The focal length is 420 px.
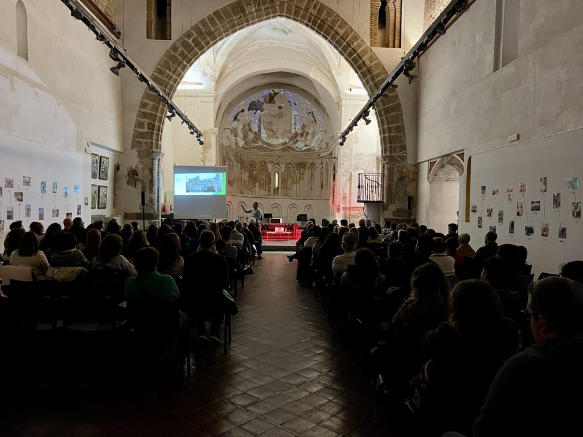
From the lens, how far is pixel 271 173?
2795cm

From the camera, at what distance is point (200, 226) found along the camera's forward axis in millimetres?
9094

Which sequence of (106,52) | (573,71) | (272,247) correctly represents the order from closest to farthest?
1. (573,71)
2. (106,52)
3. (272,247)

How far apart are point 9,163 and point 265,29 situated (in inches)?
580

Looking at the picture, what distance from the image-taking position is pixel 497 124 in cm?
823

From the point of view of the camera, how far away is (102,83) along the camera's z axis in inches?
468

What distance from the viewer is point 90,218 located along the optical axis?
448 inches

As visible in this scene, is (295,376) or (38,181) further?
(38,181)

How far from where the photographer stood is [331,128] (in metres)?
24.8

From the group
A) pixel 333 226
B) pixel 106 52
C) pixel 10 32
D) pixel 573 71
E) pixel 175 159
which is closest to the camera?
pixel 573 71

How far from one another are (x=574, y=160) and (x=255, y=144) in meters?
23.0

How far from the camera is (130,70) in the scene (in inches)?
533

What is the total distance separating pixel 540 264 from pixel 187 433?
6.09 m

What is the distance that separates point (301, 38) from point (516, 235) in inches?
612

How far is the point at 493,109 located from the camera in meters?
8.38

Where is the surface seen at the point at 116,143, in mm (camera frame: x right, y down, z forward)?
(-5368, -2303, 13000)

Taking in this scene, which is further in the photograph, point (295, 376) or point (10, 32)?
point (10, 32)

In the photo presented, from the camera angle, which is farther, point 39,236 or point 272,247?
point 272,247

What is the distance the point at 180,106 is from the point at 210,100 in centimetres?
150

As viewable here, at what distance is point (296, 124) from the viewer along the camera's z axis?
1086 inches

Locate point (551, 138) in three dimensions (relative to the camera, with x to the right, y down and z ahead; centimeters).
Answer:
(397, -122, 643)

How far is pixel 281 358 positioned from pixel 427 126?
10230 millimetres

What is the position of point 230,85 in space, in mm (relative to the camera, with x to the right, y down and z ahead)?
(-3107, -6777, 21453)
